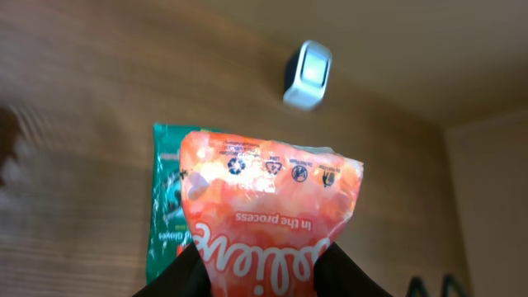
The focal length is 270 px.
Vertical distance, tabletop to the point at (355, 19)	164 millimetres
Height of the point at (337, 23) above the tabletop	132 millimetres
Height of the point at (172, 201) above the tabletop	18 millimetres
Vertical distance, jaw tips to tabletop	380 millimetres
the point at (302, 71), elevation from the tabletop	69 millimetres
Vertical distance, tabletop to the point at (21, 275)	0 millimetres
